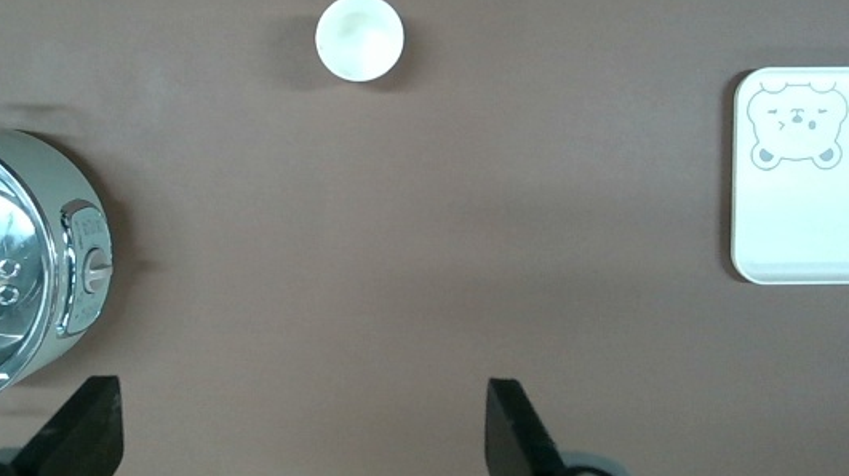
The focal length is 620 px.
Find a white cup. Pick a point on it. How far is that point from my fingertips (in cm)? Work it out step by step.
Where the fingertips would meet: at (303, 411), depth ≈ 16.4 cm
White cup: at (360, 34), depth ≈ 59.4 cm
Forward = object depth - fingertip depth = 59.4 - 16.4 = 43.0 cm
Right of the fingertips ≈ 2.8 cm
Down from the fingertips ≈ -20.0 cm
Distance = √(forward² + right² + down²) = √(43.0² + 2.8² + (-20.0)²) = 47.5 cm
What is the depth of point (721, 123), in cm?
63.2
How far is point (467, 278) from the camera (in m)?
0.64
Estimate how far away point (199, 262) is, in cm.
64.0
